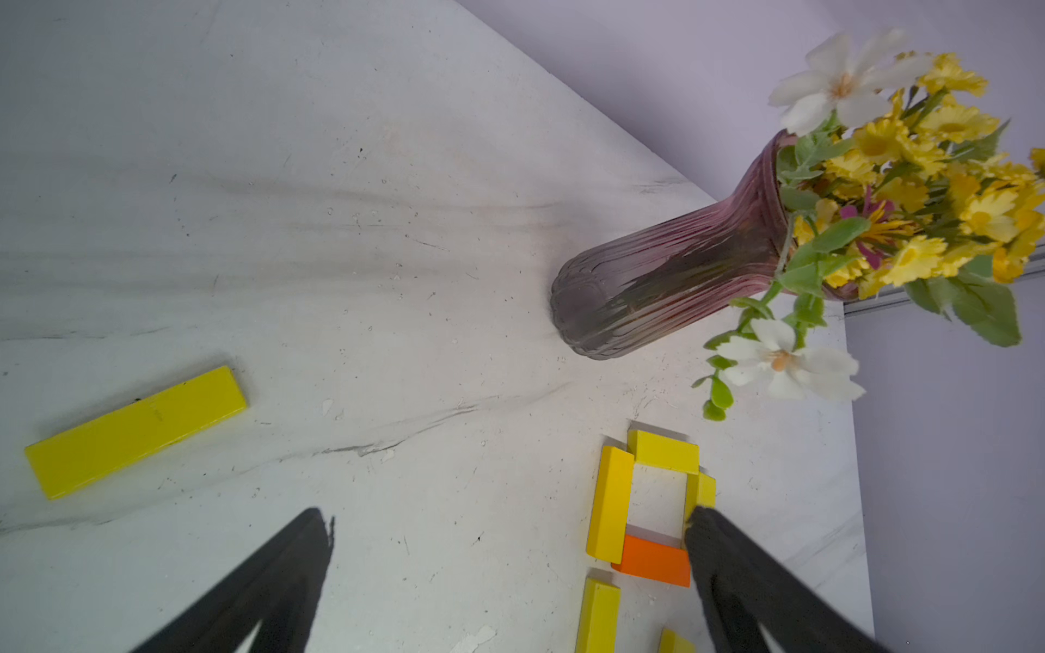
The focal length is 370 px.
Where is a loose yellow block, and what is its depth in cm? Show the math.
Location: (135, 431)
Edges: (126, 405), (148, 456)
Span in the image = sqrt((148 - 126)**2 + (456 - 405)**2) = 56 px
True span ~ 3.1 cm
Distance = focal length * true span / span in the image = 370 * 3.1 / 56 = 20.5 cm
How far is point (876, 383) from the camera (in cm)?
67.0
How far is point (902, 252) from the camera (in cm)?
15.0
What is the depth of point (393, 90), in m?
0.350
